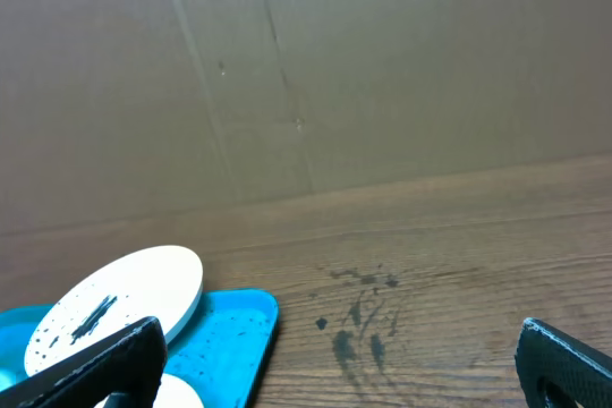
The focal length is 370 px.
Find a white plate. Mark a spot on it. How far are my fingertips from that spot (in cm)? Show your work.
Where the fingertips would meet: pixel (338, 337), depth ≈ 9.5 cm
White plate: pixel (146, 285), depth ≈ 45.4 cm
Forward = object depth − fingertip depth = 45.4 − 9.5 = 35.9 cm
Right of the fingertips ≈ -23.8 cm
Down from the fingertips ≈ 6.8 cm
Distance = √(forward² + right² + down²) = √(35.9² + (-23.8)² + 6.8²) = 43.6 cm
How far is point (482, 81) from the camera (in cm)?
52.3
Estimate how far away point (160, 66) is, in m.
0.588
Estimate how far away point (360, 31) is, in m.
0.521
